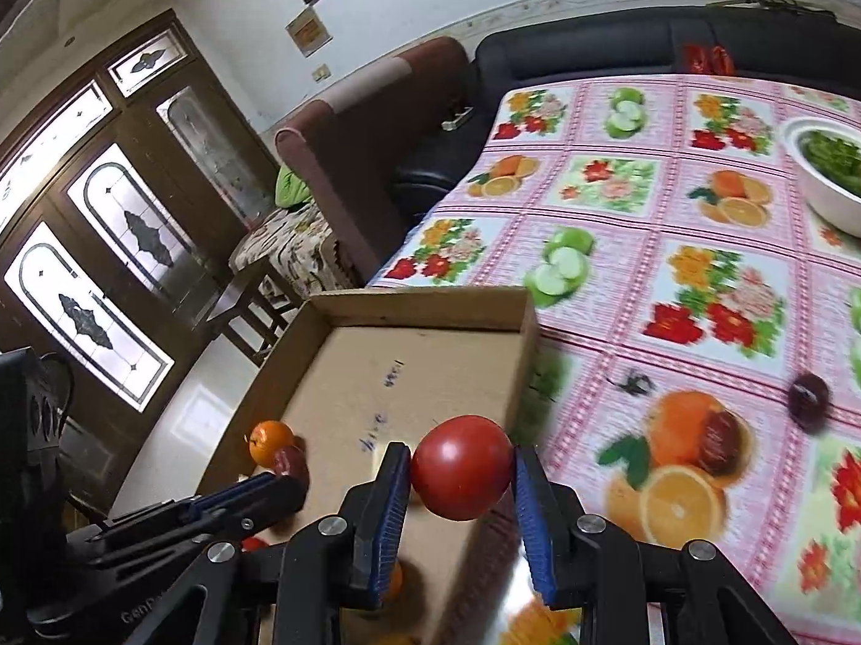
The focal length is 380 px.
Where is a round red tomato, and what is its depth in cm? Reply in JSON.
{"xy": [464, 461], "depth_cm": 10.6}
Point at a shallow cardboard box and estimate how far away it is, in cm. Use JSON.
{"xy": [367, 369], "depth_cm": 28.1}
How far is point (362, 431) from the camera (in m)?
0.24
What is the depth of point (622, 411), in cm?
19.1
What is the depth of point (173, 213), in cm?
210.4
